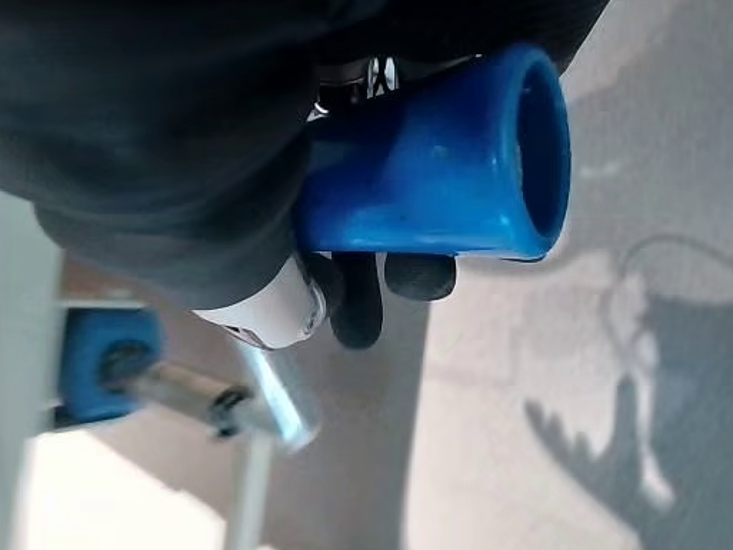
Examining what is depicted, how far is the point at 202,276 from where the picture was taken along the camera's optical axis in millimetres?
78

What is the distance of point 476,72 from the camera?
78 millimetres

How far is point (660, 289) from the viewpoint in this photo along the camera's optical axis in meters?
0.449

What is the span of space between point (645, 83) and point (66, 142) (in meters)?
0.567

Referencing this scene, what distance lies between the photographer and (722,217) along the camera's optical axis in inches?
16.89

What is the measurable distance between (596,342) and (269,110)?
0.493 metres

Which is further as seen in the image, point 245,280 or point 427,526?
point 427,526

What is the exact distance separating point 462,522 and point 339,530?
191mm

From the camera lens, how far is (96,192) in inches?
2.20

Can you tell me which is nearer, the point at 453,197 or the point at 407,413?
the point at 453,197

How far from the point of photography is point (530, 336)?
50.9cm

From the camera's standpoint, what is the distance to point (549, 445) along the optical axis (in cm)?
48.7

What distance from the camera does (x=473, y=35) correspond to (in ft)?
0.268

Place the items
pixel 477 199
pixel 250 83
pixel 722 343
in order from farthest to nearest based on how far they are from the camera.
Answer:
1. pixel 722 343
2. pixel 477 199
3. pixel 250 83

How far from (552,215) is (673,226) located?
0.447m

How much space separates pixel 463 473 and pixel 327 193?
1.724ft

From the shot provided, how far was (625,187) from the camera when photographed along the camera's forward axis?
477 millimetres

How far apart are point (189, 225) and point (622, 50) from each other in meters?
0.570

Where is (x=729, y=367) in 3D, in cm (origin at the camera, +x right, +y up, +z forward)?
(33.5, -8.6, 41.2)

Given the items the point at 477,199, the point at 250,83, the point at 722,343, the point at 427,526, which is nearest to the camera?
the point at 250,83

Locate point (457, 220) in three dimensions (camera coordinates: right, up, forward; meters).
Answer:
(0.017, 0.010, 0.082)

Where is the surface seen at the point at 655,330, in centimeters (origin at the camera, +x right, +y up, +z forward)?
(28.8, -5.6, 44.8)

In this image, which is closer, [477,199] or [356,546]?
[477,199]
